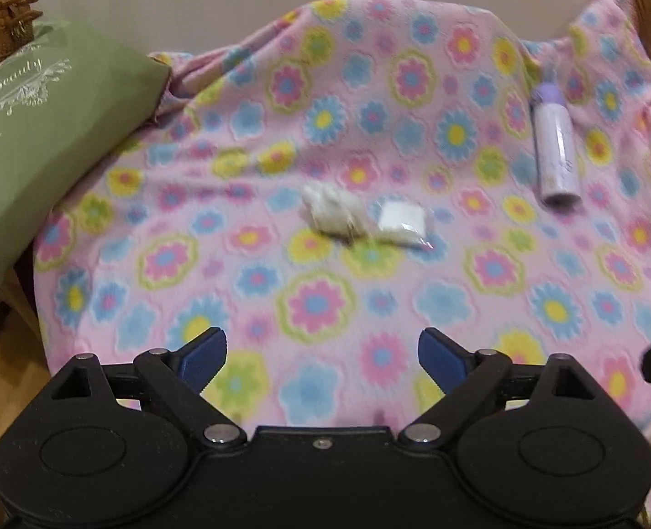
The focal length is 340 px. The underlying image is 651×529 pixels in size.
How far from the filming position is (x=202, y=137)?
0.472 m

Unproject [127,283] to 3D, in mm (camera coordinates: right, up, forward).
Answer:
(-211, -22, 318)

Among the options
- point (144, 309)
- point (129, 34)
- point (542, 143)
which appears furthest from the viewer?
point (129, 34)

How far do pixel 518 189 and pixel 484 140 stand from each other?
88 millimetres

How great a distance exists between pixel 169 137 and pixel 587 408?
0.583m

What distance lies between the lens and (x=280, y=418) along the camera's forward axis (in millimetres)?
230

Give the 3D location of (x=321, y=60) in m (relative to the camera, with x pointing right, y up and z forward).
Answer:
(-0.006, 0.288, 0.422)

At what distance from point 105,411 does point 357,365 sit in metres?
0.210

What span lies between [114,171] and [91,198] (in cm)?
5.5

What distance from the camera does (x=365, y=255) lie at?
0.355 metres

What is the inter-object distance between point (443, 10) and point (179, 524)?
55.8 cm

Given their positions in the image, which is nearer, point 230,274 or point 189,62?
point 230,274

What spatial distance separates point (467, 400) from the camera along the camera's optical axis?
0.071 m

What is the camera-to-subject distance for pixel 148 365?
0.085m

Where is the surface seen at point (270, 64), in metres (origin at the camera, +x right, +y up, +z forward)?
(-0.079, 0.284, 0.421)

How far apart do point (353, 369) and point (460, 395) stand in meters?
0.181

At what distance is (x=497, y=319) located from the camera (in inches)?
10.66

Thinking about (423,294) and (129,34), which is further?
(129,34)

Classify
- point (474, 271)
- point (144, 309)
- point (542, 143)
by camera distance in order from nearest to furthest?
point (144, 309), point (474, 271), point (542, 143)

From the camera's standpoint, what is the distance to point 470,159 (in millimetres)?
440

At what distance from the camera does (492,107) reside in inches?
16.09

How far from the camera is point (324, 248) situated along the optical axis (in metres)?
0.361
